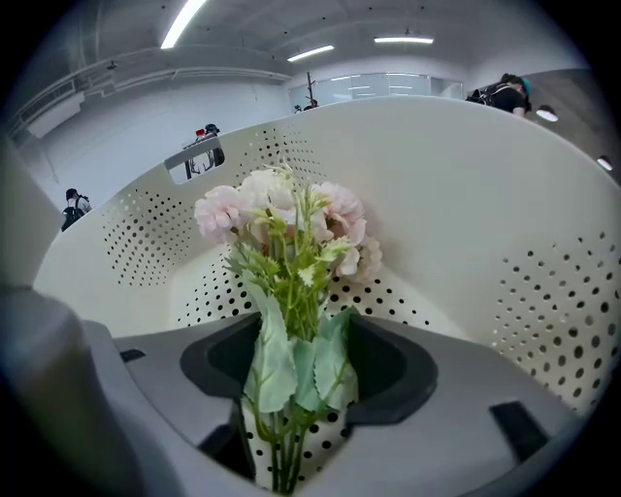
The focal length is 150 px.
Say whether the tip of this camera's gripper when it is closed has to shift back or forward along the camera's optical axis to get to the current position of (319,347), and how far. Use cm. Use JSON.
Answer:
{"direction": "back", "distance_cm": 2.9}

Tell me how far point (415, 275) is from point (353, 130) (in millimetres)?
131

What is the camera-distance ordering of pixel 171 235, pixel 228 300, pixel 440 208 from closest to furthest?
pixel 440 208, pixel 228 300, pixel 171 235

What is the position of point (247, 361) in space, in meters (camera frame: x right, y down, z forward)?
(-0.035, 0.069, 0.070)

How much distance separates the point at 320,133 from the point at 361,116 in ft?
0.164

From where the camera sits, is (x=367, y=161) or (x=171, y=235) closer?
(x=367, y=161)

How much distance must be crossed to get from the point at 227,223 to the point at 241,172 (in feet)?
0.417

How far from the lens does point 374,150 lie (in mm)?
91

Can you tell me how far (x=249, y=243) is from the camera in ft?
0.300

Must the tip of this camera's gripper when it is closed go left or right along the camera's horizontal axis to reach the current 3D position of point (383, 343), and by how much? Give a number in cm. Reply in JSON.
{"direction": "right", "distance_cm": 4.3}

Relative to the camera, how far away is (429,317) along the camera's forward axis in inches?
3.82

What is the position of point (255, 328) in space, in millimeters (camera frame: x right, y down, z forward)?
(-31, 50, 78)

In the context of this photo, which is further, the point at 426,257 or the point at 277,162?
the point at 277,162

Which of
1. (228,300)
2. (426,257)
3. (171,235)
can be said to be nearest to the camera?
(426,257)

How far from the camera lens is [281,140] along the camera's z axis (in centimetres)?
17.2

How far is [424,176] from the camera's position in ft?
0.233

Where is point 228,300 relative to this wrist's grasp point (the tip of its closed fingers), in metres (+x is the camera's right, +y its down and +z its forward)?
(-0.075, 0.005, 0.030)

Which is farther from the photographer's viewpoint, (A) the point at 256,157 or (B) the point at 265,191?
(A) the point at 256,157

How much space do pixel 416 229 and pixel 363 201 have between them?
2.05 inches

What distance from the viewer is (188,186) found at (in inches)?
5.80

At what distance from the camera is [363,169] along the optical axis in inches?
4.26

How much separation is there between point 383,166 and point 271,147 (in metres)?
0.155

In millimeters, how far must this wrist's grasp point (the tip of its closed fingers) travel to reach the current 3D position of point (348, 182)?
123

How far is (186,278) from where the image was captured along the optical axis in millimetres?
167

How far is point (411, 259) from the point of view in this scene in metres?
0.109

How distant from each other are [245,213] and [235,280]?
101 mm

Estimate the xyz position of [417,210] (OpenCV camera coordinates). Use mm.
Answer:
(77, -24, 86)
